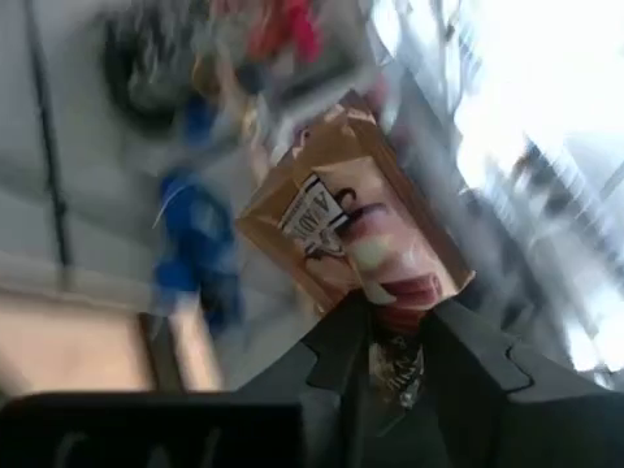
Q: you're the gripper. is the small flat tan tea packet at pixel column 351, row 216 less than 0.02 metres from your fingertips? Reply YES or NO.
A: NO
